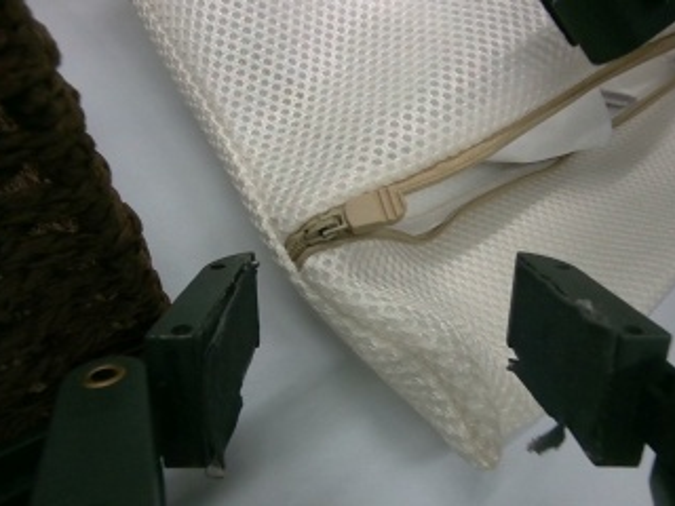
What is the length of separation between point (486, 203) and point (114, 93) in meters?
0.161

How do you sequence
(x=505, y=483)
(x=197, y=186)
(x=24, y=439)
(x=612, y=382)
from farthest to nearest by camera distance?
(x=197, y=186), (x=505, y=483), (x=24, y=439), (x=612, y=382)

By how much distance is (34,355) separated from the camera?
0.306 feet

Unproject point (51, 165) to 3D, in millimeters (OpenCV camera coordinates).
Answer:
(-41, -13, 67)

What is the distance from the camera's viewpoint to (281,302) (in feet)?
0.491

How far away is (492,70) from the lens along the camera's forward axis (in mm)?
154

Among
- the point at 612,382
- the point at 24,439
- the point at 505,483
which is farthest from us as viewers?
the point at 505,483

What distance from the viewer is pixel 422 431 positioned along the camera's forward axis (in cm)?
13.2

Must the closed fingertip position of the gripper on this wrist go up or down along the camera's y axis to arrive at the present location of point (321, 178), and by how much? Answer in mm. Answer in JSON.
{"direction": "up", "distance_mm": 29}

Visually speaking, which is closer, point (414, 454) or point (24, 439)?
point (24, 439)

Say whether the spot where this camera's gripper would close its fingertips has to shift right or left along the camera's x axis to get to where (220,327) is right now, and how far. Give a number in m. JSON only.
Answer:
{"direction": "left", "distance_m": 0.031}

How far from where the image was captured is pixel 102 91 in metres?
0.196

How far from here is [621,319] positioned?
0.223ft

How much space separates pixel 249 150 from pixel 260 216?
0.94 inches

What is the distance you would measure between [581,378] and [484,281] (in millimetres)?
91

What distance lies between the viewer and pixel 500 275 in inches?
6.41

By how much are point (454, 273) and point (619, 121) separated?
0.123 m

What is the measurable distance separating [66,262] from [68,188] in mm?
16

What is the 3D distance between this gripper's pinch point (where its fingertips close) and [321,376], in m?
0.042

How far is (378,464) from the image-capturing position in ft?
0.408

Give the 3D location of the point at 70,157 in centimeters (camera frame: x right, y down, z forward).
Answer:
(-3.9, -1.4, 6.8)

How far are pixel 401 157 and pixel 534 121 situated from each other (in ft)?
0.177

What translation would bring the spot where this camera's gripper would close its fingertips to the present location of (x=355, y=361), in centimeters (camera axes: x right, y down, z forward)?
(-0.7, 2.6, 2.8)

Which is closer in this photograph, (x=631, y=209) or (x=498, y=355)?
(x=498, y=355)

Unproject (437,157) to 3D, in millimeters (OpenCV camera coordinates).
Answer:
(31, -30, 142)

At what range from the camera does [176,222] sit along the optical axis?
163 millimetres

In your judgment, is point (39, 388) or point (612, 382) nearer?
point (612, 382)
